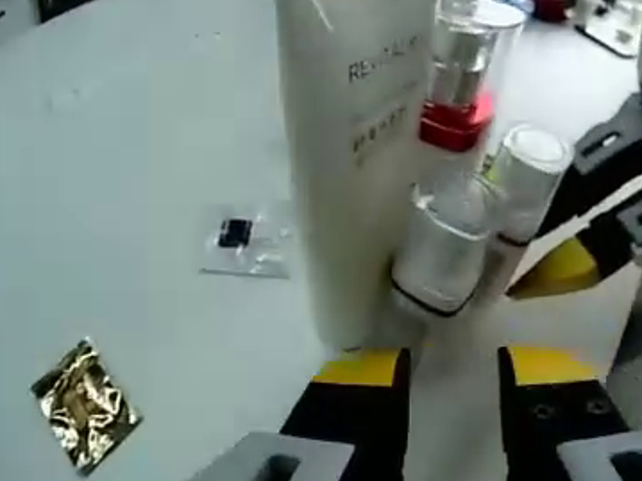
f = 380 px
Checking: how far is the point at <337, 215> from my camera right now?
10 centimeters
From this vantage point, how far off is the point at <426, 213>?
10 centimeters
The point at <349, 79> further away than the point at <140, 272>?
no
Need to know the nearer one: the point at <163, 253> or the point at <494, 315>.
the point at <494, 315>
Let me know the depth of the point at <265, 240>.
25 centimeters
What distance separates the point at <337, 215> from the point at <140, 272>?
19 centimeters
